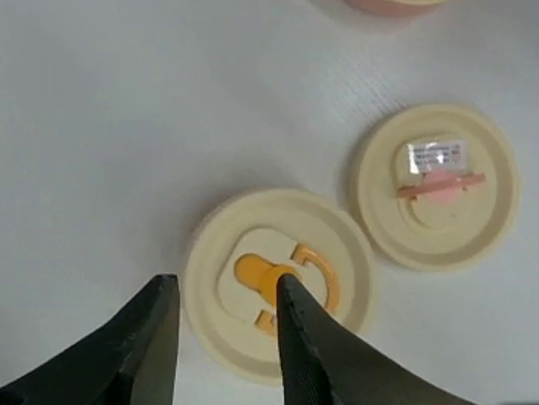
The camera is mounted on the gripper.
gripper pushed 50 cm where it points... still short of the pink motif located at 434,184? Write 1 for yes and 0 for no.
0

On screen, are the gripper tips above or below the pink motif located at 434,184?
The gripper tips appear below the pink motif located at 434,184 in the photo.

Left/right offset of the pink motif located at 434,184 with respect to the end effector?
From here, 14.0 cm to the right.

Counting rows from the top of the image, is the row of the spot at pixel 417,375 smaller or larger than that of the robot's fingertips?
The row number is larger for the spot at pixel 417,375.

